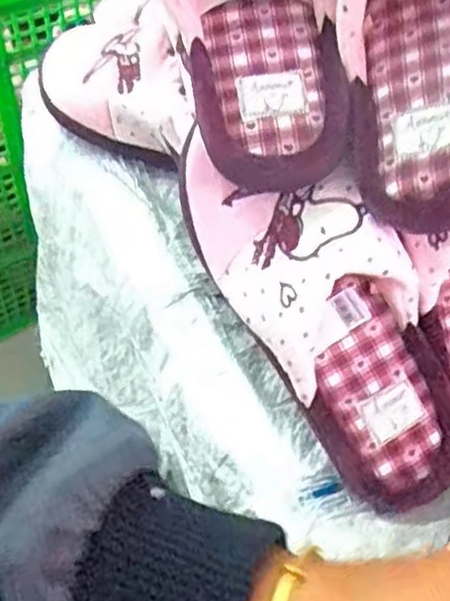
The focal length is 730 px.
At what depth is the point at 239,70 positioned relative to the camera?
37.1 centimetres

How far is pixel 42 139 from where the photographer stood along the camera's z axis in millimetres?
586

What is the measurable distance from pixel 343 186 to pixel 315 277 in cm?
5.1

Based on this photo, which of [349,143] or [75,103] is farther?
[75,103]

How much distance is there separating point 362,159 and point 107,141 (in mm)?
255

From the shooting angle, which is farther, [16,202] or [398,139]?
[16,202]

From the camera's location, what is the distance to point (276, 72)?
37.1 centimetres

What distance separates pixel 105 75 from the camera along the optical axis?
53.6 centimetres

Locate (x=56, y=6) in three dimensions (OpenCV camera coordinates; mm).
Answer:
(-177, -308, 757)

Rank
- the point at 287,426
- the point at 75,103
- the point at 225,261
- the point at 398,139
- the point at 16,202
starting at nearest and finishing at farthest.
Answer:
the point at 398,139 → the point at 225,261 → the point at 287,426 → the point at 75,103 → the point at 16,202

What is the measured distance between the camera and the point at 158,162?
54.8 cm

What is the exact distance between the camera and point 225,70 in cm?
37.2

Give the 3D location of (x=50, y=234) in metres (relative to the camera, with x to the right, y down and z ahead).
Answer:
(-0.137, -0.053, 0.585)

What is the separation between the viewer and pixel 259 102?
0.36 m

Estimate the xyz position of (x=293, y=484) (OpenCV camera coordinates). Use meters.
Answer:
(0.037, 0.099, 0.404)

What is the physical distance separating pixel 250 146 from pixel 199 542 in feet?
0.60

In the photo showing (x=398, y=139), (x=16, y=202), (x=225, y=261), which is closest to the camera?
(x=398, y=139)

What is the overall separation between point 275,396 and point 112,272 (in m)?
0.15

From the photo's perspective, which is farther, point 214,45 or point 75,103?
point 75,103

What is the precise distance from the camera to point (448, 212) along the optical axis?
0.33 m

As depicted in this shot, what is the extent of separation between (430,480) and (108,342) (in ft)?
0.90

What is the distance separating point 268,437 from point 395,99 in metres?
0.20

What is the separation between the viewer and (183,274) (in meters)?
0.48
